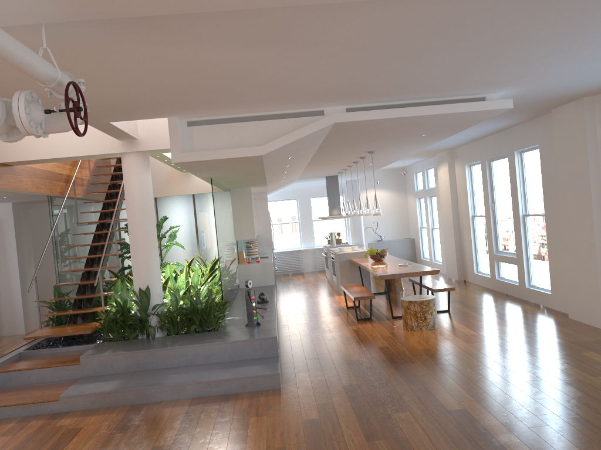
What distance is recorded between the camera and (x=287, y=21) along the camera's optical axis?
2.84 m

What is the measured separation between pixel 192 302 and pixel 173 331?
41 centimetres

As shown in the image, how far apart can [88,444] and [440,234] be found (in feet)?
31.0

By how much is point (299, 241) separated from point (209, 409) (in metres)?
10.6

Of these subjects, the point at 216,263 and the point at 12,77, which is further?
the point at 216,263

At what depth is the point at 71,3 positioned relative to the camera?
2.19 meters

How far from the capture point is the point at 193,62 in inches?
134

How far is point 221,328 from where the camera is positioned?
631 cm

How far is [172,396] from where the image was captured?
4.97 meters

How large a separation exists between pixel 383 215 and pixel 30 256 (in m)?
8.91

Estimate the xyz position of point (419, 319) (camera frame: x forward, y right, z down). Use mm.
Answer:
(6773, 1547, 1226)

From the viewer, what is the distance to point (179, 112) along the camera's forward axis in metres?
4.86

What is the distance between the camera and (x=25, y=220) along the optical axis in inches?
379

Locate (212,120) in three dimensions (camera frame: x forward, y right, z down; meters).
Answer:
(5.21, -0.88, -1.05)

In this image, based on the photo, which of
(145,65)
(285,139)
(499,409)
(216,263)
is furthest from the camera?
(216,263)

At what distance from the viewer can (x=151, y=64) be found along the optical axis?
11.0 ft

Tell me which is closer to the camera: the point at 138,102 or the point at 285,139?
the point at 138,102

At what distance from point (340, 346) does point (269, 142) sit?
2.72 meters

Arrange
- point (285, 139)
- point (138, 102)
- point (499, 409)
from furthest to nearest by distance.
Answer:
1. point (285, 139)
2. point (138, 102)
3. point (499, 409)

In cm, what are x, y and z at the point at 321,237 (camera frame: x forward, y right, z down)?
(1519, 61, 35)

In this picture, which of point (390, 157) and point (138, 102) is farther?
point (390, 157)

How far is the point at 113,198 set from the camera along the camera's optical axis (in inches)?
345

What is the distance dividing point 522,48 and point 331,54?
144 cm
